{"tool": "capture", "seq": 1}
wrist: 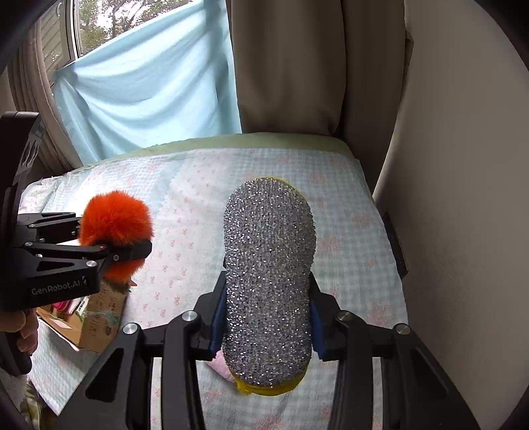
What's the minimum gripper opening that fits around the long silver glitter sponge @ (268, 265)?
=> Roughly 1.6 inches.
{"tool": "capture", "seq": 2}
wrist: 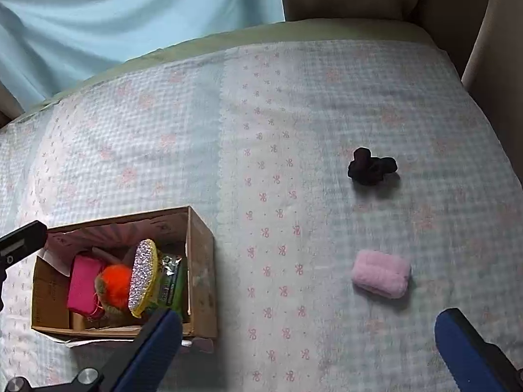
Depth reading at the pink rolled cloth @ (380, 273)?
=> It's 15.1 inches away.
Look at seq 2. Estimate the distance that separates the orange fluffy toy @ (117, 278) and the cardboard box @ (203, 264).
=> About 5.8 inches.
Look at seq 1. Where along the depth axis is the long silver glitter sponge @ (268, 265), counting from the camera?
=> Roughly 3.7 inches.
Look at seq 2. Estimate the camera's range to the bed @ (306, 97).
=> Estimated at 21.7 inches.
